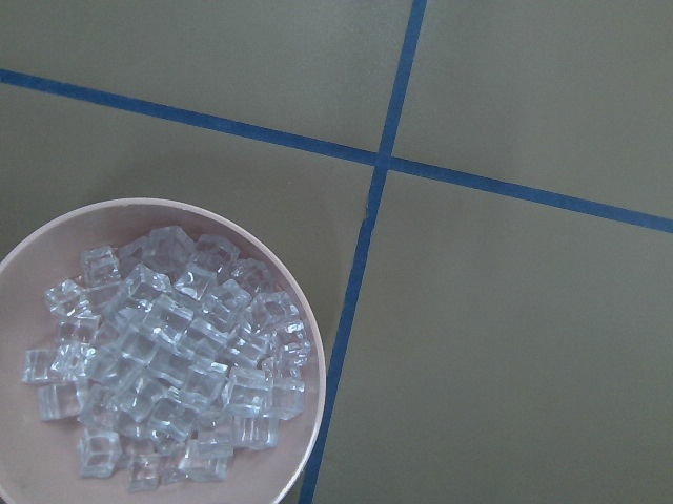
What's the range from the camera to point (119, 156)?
~36.1 cm
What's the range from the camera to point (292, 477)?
~27.0 cm
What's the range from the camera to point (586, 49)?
~36.2 cm
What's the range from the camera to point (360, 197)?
~36.3 cm
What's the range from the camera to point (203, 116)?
~36.0 cm
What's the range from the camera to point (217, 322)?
~31.0 cm
